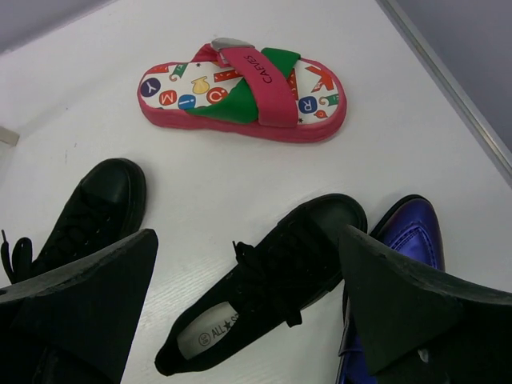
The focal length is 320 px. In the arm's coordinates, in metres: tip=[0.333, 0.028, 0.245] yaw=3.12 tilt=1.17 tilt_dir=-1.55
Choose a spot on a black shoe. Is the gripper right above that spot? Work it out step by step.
Black shoe: at (280, 276)
Spot straight below the gripper: (273, 262)
Gap right in the picture ≈ 0.006 m
Gap up in the picture ≈ -0.014 m
Picture right, in the arm's axes = (cos(yaw), sin(yaw)) = (cos(3.12), sin(3.12)) = (-1.000, 0.022)
Picture up, in the arm's axes = (-sin(yaw), cos(yaw)) = (-0.022, -1.000)
Move = gap right · picture right + gap up · picture up = 0.006 · (-1.000, 0.022) + (-0.014) · (-0.022, -1.000) = (-0.006, 0.014) m
Target = tip + move = (0.333, 0.028) + (-0.006, 0.014) = (0.327, 0.042) m
Length of the move = √((-0.006)² + 0.014²) = 0.015 m
Lined up (within 0.02 m)? 0.015 < 0.02, so yes
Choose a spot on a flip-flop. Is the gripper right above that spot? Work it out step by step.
Flip-flop: at (270, 94)
Spot straight below the gripper: (273, 262)
Gap right in the picture ≈ 0.003 m
Gap up in the picture ≈ 0.166 m
Picture right, in the arm's axes = (cos(yaw), sin(yaw)) = (cos(3.12), sin(3.12)) = (-1.000, 0.022)
Picture up, in the arm's axes = (-sin(yaw), cos(yaw)) = (-0.022, -1.000)
Move = gap right · picture right + gap up · picture up = 0.003 · (-1.000, 0.022) + 0.166 · (-0.022, -1.000) = (-0.007, -0.166) m
Target = tip + move = (0.333, 0.028) + (-0.007, -0.166) = (0.326, -0.138) m
Length of the move = √((-0.007)² + (-0.166)²) = 0.166 m
Lined up (within 0.02 m)? 0.166 ≥ 0.02, so no
